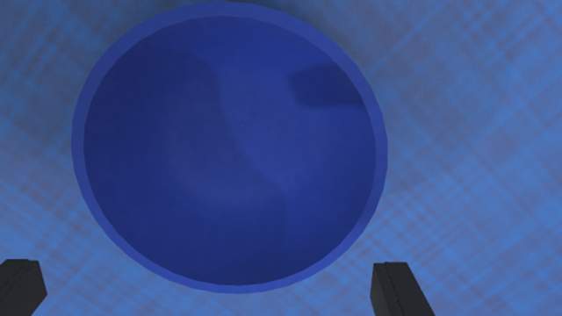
Query: distance from camera to the bowl located at x=229, y=147? Report lengths in mm.
Result: around 125 millimeters
Query: distance from camera to the spot at x=149, y=156? Report lengths in mm.
Result: around 121 millimeters
Query: distance from camera to the spot at x=450, y=137? Report lengths in mm.
Result: around 128 millimeters
Query: distance from camera to the spot at x=446, y=118? Report lengths in mm.
Result: around 126 millimeters
Query: distance from camera to the spot at x=336, y=203? Report lengths in mm.
Result: around 119 millimeters
Query: distance from camera to the spot at x=16, y=175? Report lengths in mm.
Result: around 133 millimeters
